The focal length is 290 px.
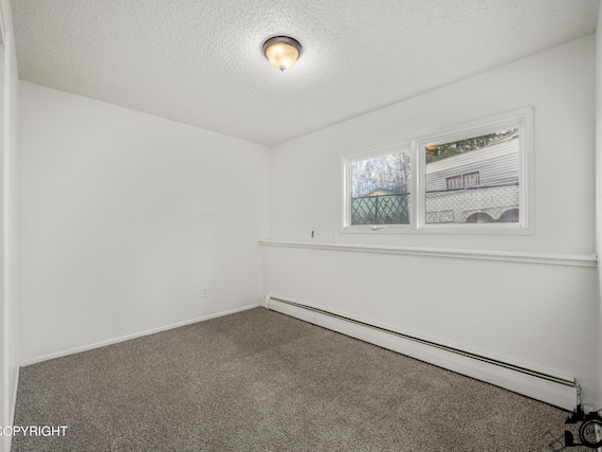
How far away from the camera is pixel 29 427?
1.63m

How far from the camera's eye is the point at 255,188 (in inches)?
164

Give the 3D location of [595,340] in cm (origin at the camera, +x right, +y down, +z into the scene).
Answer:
(183, 71, 186)

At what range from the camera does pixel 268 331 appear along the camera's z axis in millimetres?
3164

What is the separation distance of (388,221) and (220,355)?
214 cm

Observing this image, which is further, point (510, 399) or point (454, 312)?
point (454, 312)

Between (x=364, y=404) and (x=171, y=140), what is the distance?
3206 mm

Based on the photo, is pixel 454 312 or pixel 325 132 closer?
pixel 454 312

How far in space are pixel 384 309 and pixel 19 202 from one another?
3.42m

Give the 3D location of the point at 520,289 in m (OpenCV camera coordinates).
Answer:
(1.58, 0.46, 2.15)

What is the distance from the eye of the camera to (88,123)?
269 cm

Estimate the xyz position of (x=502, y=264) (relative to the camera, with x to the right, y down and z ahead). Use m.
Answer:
(1.51, 0.29, 2.23)

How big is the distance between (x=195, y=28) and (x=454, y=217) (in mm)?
2509

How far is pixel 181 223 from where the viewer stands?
3355 millimetres

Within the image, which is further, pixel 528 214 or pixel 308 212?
pixel 308 212

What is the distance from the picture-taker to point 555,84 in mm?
2074

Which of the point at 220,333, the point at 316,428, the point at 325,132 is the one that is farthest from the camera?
the point at 325,132

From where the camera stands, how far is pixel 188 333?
3070 mm

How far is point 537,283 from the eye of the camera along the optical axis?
2.07 metres

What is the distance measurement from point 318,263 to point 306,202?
83cm

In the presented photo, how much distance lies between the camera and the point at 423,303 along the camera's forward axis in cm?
265

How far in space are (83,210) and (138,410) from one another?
1.90 m

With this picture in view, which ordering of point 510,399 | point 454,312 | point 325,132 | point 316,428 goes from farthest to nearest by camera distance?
point 325,132, point 454,312, point 510,399, point 316,428
